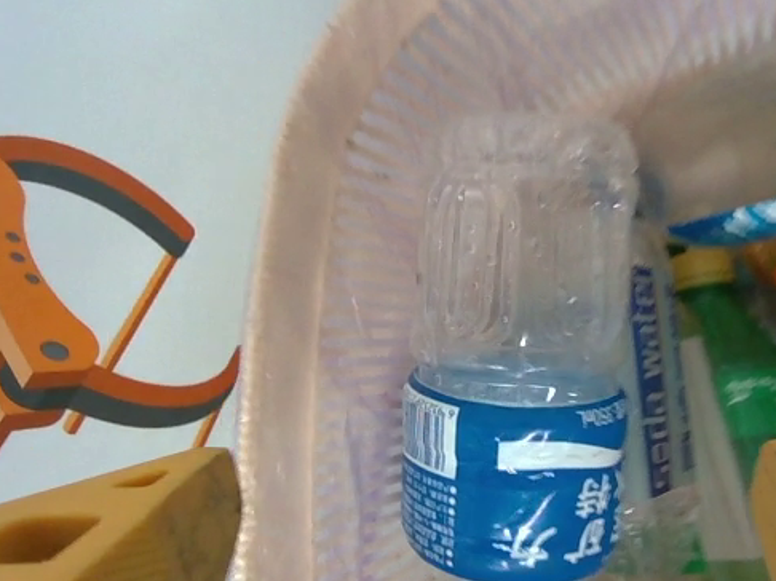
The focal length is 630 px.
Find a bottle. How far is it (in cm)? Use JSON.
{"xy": [513, 406], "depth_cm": 15.7}
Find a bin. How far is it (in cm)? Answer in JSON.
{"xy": [704, 3], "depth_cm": 17.5}
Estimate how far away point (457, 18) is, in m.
0.157
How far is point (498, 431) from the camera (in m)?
0.154
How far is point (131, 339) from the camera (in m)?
0.260
